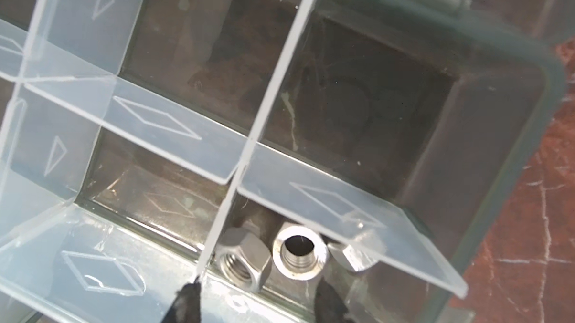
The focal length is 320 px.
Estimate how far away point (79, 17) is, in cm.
11.4
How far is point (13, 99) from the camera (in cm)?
10.2
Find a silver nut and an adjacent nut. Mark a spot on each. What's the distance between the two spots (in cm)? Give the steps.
Silver nut: pixel (241, 252), depth ~ 14.4 cm
Adjacent nut: pixel (299, 246), depth ~ 14.7 cm
Difference in the image plane ~ 2.6 cm
Depth difference = 14.7 - 14.4 = 0.3 cm
Total distance = sqrt(difference in the image plane**2 + depth difference**2) = sqrt(2.6**2 + 0.3**2) = 2.6 cm
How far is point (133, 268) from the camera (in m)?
0.14
